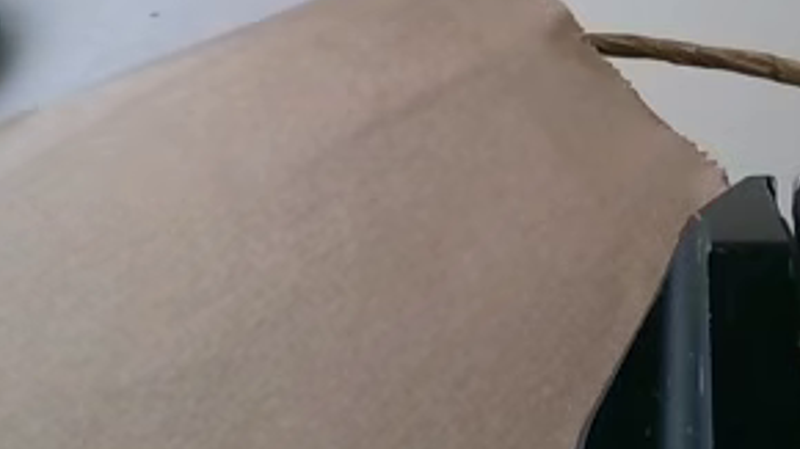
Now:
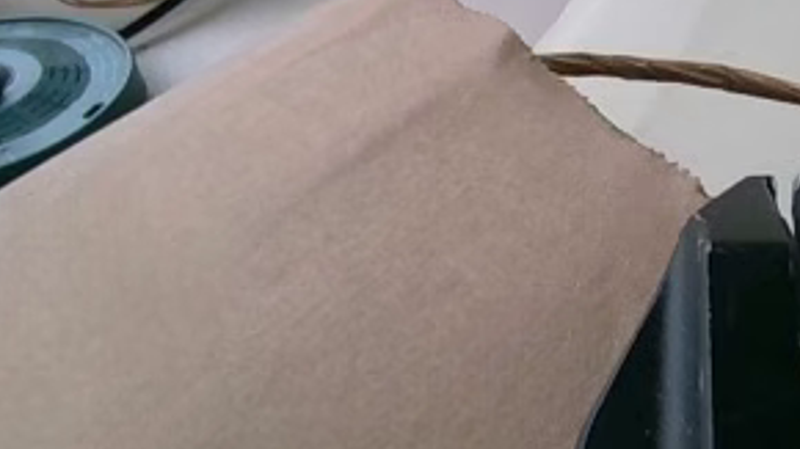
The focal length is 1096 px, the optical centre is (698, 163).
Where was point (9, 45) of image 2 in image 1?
out of view
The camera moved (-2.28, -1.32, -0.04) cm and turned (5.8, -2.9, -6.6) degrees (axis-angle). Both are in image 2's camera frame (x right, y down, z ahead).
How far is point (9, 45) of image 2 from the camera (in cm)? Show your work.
Same point in image 1: out of view, so can't triangulate
Depth ≈ 42.9 cm
